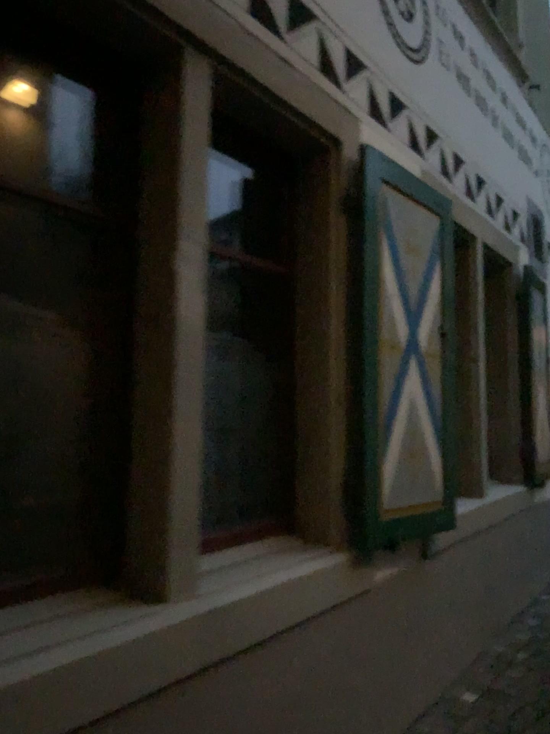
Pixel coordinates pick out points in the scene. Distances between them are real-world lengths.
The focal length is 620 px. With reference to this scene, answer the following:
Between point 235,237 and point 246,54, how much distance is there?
89 cm

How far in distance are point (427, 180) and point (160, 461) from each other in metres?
2.15

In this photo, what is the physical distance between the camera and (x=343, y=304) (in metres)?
2.36

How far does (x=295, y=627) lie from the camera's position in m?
1.96

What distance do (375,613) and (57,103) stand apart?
2.18 m

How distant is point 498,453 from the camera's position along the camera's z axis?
426 centimetres

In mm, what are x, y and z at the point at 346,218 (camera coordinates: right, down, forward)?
(279, -540, 2373)

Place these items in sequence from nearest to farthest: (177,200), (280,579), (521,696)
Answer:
(177,200) < (280,579) < (521,696)

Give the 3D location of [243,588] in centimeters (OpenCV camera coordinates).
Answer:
(-9, 65, 177)

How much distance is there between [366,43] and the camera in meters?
2.59

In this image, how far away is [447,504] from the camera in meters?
2.77

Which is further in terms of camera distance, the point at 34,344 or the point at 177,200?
the point at 177,200

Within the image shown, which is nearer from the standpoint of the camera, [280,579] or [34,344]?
[34,344]

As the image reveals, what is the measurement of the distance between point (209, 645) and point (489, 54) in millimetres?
4264

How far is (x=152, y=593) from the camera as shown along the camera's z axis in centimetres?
159

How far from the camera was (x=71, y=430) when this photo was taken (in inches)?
64.3

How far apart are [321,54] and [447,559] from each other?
2.35 meters

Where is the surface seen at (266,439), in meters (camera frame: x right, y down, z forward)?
(-0.03, 0.30, 2.36)

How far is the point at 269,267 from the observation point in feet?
8.07

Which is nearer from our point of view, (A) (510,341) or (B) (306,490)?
(B) (306,490)

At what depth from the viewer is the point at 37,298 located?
1.57 m

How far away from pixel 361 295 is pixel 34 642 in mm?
1592

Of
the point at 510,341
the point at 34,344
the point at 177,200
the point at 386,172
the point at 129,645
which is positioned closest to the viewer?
the point at 129,645
